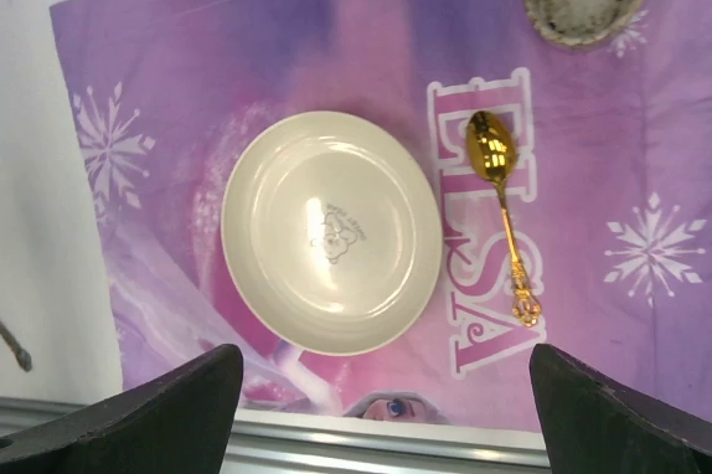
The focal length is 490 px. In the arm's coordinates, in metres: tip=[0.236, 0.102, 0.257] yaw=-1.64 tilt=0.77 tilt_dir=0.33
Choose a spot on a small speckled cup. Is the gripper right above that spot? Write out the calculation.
Small speckled cup: at (624, 13)
Going straight down, the gripper lands at: (498, 258)
Gap right in the image ≈ 0.072 m
Gap up in the image ≈ 0.156 m
Image right, in the arm's axes = (cos(yaw), sin(yaw)) = (cos(-1.64), sin(-1.64)) = (-0.069, -0.998)
Image up, in the arm's axes = (-sin(yaw), cos(yaw)) = (0.998, -0.069)
Move = gap right × image right + gap up × image up = 0.072 × (-0.069, -0.998) + 0.156 × (0.998, -0.069) = (0.151, -0.083) m
New position = tip + move = (0.236, 0.102) + (0.151, -0.083) = (0.387, 0.019) m
Length of the move = √(0.151² + (-0.083)²) = 0.172 m
Lined up (within 0.02 m)? 0.172 ≥ 0.02, so no
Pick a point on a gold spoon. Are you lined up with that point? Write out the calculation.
Gold spoon: at (489, 142)
Going straight down, the gripper lands at: (498, 258)
Gap right in the image ≈ -0.008 m
Gap up in the image ≈ 0.084 m
Image right, in the arm's axes = (cos(yaw), sin(yaw)) = (cos(-1.64), sin(-1.64)) = (-0.069, -0.998)
Image up, in the arm's axes = (-sin(yaw), cos(yaw)) = (0.998, -0.069)
Move = gap right × image right + gap up × image up = -0.008 × (-0.069, -0.998) + 0.084 × (0.998, -0.069) = (0.084, 0.002) m
New position = tip + move = (0.236, 0.102) + (0.084, 0.002) = (0.320, 0.104) m
Length of the move = √(0.084² + 0.002²) = 0.084 m
Lined up (within 0.02 m)? 0.084 ≥ 0.02, so no
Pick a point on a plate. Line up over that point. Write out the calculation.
Plate: at (331, 222)
Going straight down, the gripper lands at: (498, 258)
Gap right in the image ≈ -0.141 m
Gap up in the image ≈ 0.023 m
Image right, in the arm's axes = (cos(yaw), sin(yaw)) = (cos(-1.64), sin(-1.64)) = (-0.069, -0.998)
Image up, in the arm's axes = (-sin(yaw), cos(yaw)) = (0.998, -0.069)
Move = gap right × image right + gap up × image up = -0.141 × (-0.069, -0.998) + 0.023 × (0.998, -0.069) = (0.033, 0.139) m
New position = tip + move = (0.236, 0.102) + (0.033, 0.139) = (0.269, 0.241) m
Length of the move = √(0.033² + 0.139²) = 0.143 m
Lined up before moving (within 0.02 m)? 0.143 ≥ 0.02, so no
